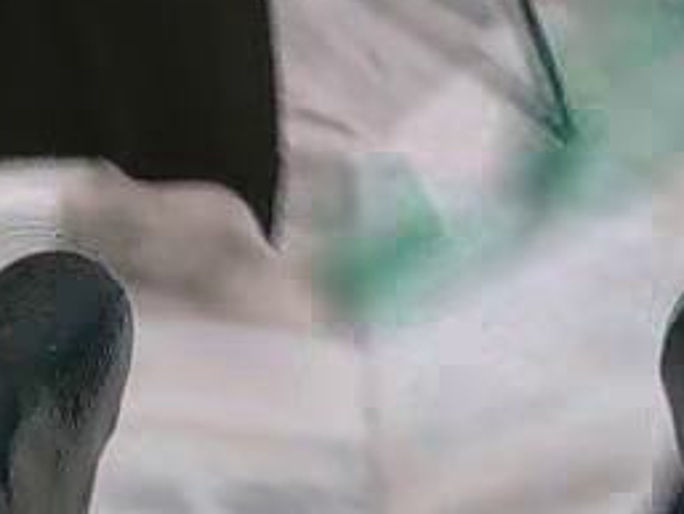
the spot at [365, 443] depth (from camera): 92.9 centimetres.
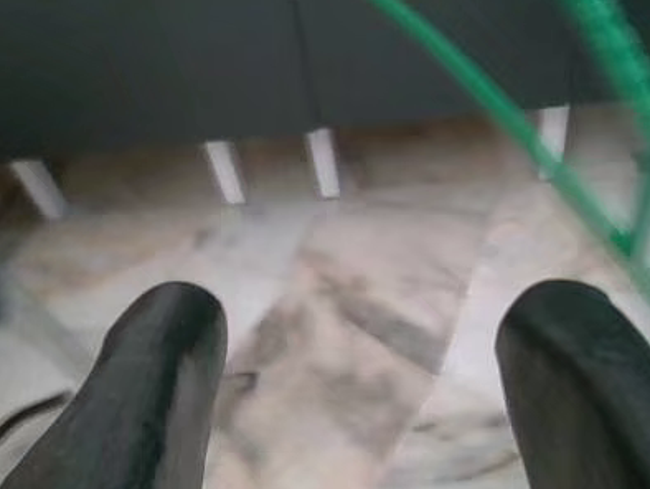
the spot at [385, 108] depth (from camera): 97.5 centimetres.
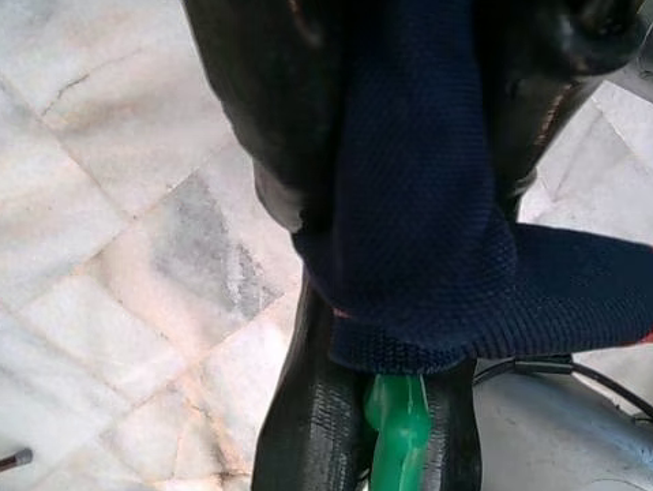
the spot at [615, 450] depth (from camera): 25.1 centimetres.
